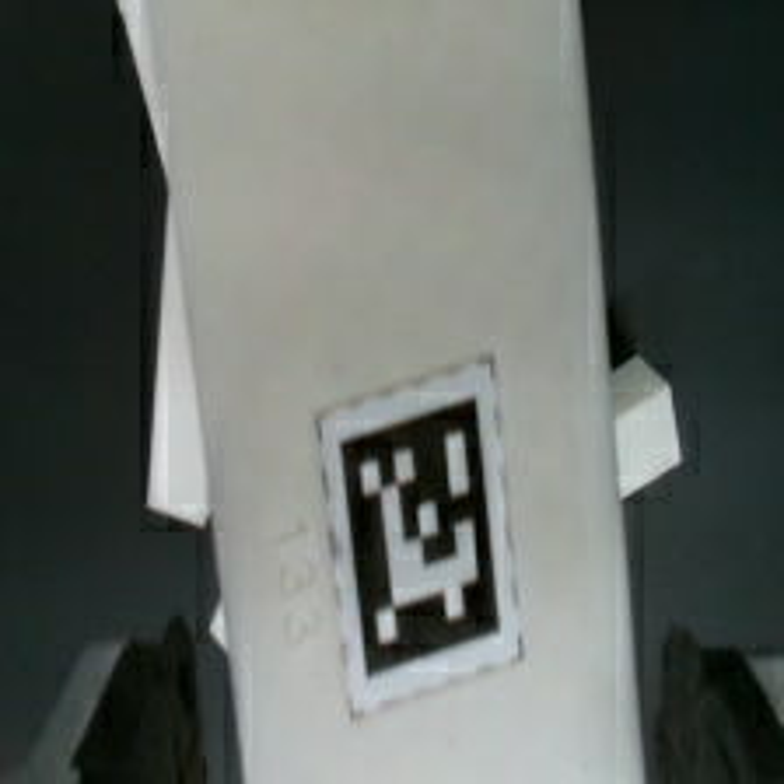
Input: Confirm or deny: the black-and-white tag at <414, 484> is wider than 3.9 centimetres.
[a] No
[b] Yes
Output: a
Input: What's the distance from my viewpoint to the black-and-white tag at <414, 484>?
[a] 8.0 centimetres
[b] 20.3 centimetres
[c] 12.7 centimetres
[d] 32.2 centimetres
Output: a
